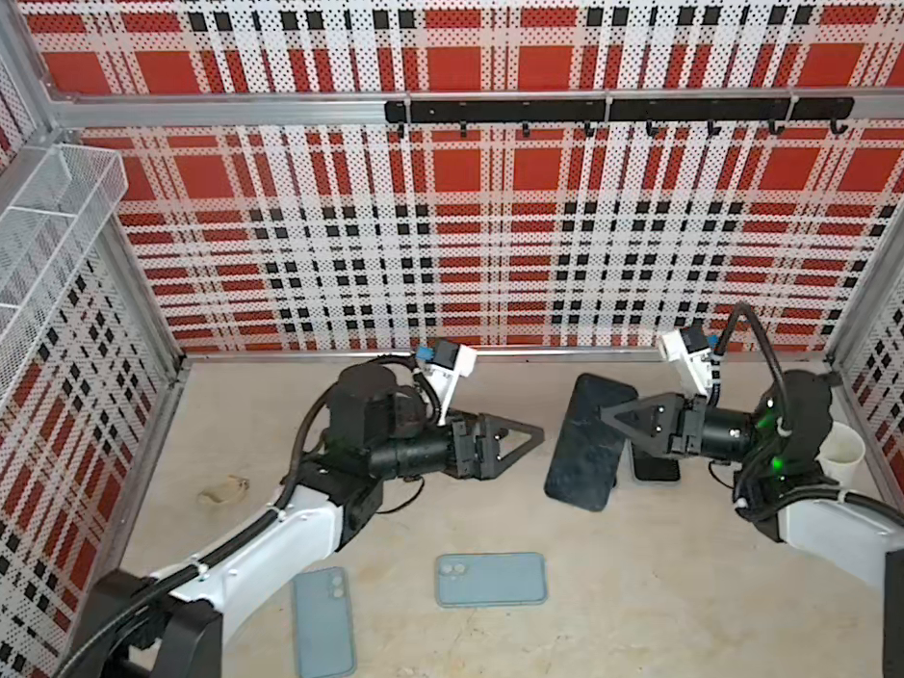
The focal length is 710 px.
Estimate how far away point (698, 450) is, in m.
0.722
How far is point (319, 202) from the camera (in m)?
1.050
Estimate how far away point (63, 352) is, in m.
0.969
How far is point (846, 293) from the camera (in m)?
1.179
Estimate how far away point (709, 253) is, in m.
1.133
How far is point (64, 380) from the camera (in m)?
0.974
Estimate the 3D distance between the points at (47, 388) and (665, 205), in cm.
90.8
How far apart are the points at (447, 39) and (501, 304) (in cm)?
45.7
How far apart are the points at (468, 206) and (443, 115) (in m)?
0.178
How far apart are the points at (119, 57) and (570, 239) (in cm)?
65.8
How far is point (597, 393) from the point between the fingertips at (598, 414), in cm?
2.4
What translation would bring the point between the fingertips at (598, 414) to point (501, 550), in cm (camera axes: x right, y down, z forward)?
-10.1, 18.7, 20.3
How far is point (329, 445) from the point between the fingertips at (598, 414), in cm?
29.5
